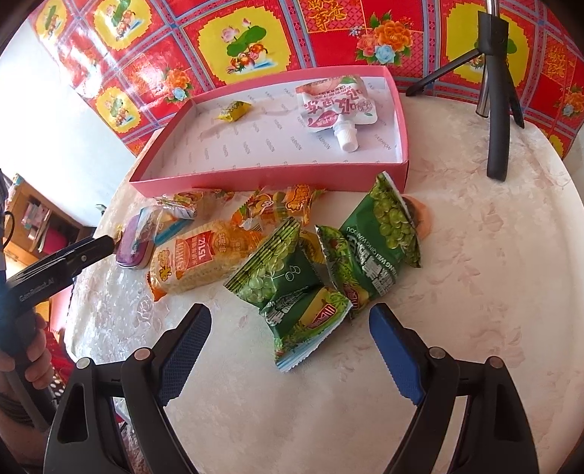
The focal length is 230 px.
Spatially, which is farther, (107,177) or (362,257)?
(107,177)

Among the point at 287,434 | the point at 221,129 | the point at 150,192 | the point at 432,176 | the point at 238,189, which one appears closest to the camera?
the point at 287,434

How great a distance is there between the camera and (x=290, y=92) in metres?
0.257

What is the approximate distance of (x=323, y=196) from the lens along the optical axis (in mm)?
170

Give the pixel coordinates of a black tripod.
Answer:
(494,103)

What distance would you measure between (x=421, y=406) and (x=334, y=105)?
0.212m

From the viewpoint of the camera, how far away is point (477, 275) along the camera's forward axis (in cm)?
11.2

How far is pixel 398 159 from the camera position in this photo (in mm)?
166

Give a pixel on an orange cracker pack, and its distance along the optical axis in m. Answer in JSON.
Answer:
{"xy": [200, 262], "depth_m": 0.146}

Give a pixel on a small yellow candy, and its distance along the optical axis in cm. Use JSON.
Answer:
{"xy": [234, 111], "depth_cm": 24.5}

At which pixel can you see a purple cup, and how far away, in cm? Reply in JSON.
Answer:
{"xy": [130, 249], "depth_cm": 18.1}

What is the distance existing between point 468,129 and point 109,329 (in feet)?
1.387

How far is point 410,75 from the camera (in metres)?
0.196

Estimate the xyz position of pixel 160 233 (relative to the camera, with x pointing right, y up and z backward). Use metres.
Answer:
(-0.111, 0.003, -0.173)

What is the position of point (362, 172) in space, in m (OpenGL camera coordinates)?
(0.046, 0.042, -0.142)

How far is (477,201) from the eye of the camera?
0.133 metres

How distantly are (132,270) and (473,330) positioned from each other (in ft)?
0.943

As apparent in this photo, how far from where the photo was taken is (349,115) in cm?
18.2

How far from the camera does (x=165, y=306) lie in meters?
0.162

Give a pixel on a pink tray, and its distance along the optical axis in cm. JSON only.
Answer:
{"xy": [275, 175], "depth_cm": 16.1}

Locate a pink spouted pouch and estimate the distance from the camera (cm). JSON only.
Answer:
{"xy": [336, 107], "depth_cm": 17.9}

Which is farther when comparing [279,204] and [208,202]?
[208,202]

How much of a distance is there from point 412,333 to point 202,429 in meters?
0.146
